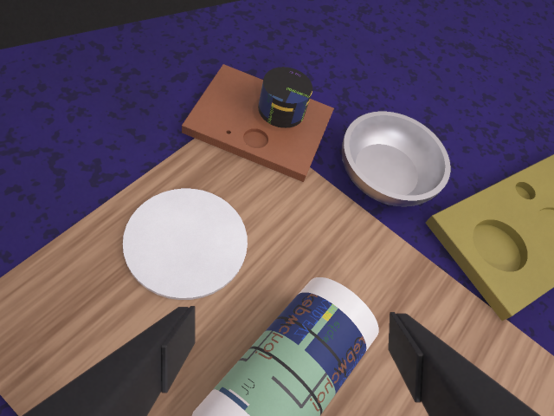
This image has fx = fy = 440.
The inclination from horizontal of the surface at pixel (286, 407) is 19°.
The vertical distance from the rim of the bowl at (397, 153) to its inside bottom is 2.5 centimeters.
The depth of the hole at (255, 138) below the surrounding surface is 0.4 centimeters.
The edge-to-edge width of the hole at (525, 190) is 2.0 centimeters.
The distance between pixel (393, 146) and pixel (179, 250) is 22.8 centimeters.
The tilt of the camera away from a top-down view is 33°.
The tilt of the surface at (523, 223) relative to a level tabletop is 0°.
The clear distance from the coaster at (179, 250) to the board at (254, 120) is 4.9 centimeters.
